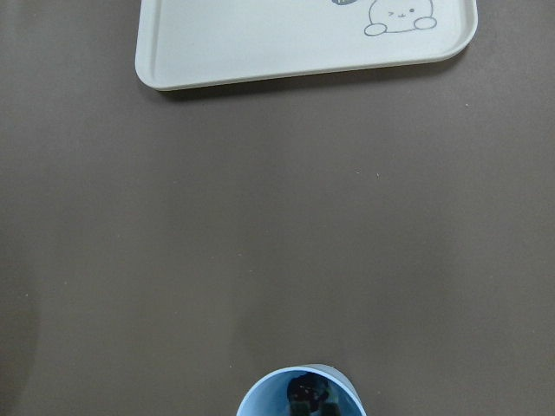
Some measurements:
I want the one farther from the camera, pixel (489, 233) or pixel (196, 76).
pixel (196, 76)
Need to know the nearer one: pixel (257, 257) or pixel (108, 29).
pixel (257, 257)
What's the 3D distance pixel (108, 29) to pixel (258, 332)?
13.6 inches
How far away does pixel (258, 332) sit from the point where this was shot?
12.5 inches
